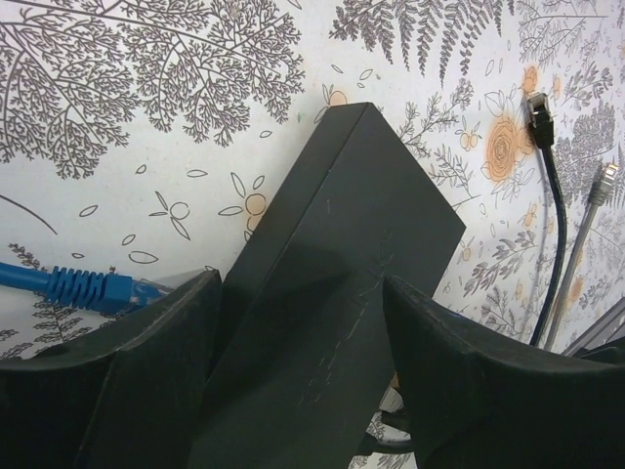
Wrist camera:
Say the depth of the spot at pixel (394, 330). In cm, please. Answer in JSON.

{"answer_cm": 13.0}

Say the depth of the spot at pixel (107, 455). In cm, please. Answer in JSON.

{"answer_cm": 7.0}

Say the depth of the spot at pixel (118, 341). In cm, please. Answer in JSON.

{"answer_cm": 8.2}

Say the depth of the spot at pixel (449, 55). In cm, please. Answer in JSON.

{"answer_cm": 21.3}

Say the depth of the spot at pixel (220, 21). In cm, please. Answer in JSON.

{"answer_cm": 13.5}

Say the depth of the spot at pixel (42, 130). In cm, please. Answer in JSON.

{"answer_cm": 11.1}

